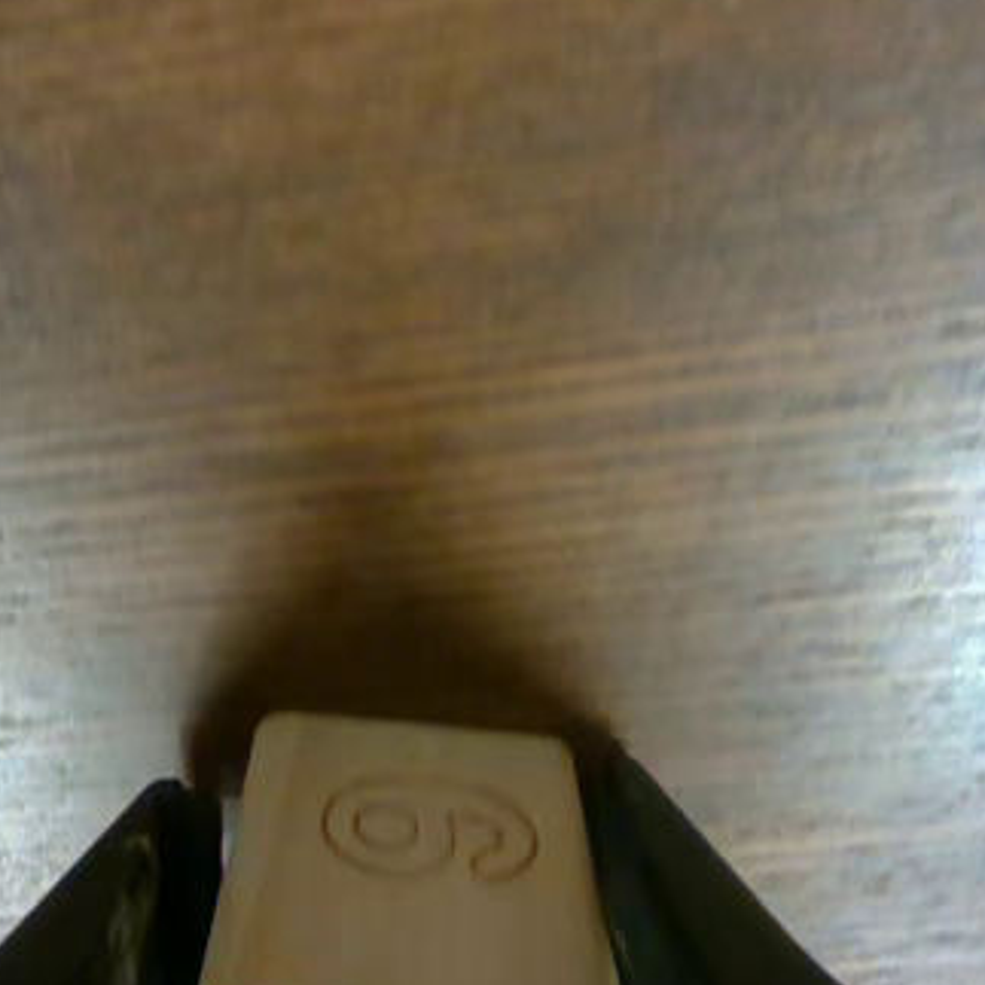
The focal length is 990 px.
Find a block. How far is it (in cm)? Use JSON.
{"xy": [410, 919], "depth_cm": 7.2}
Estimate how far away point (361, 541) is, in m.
0.086
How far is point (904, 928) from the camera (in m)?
0.103
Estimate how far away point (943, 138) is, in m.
0.070
